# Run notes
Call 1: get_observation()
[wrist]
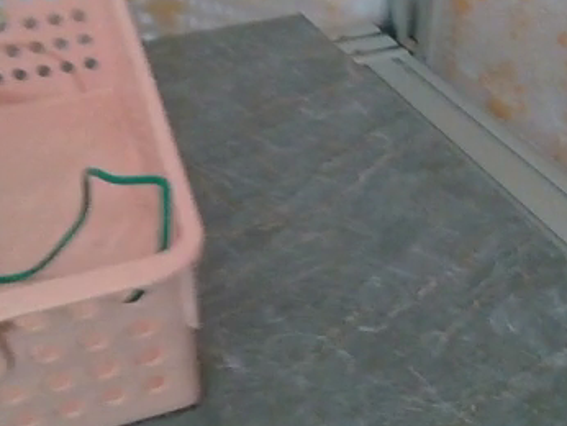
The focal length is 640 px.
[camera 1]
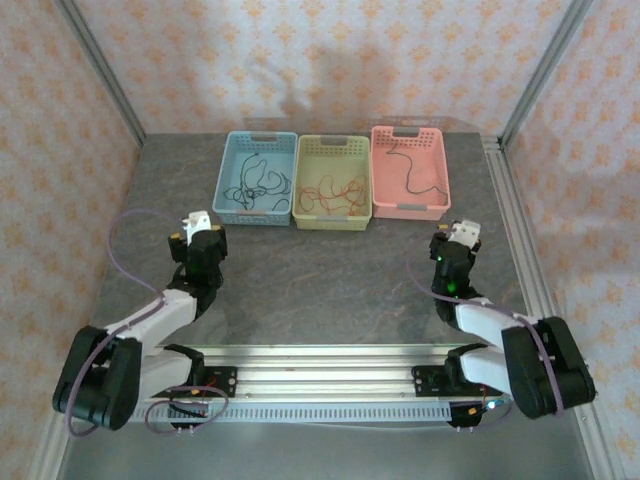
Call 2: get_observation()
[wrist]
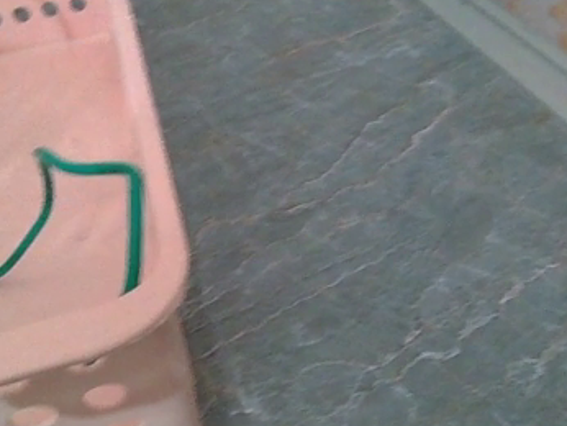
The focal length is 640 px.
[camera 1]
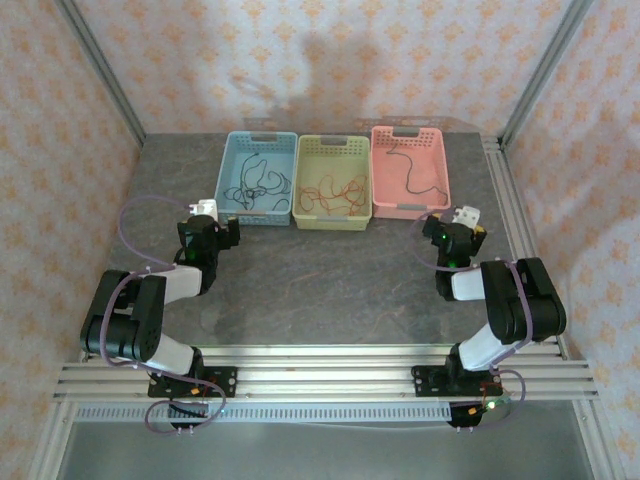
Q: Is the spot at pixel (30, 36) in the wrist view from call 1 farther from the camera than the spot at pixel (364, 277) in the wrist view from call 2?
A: yes
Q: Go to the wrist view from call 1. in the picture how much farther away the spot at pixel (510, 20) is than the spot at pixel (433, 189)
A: about 12 centimetres
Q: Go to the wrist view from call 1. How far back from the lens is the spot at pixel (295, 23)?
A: about 53 centimetres
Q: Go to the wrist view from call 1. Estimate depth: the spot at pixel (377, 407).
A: about 24 centimetres
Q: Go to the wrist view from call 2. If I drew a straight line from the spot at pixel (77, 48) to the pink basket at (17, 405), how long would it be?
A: about 27 centimetres
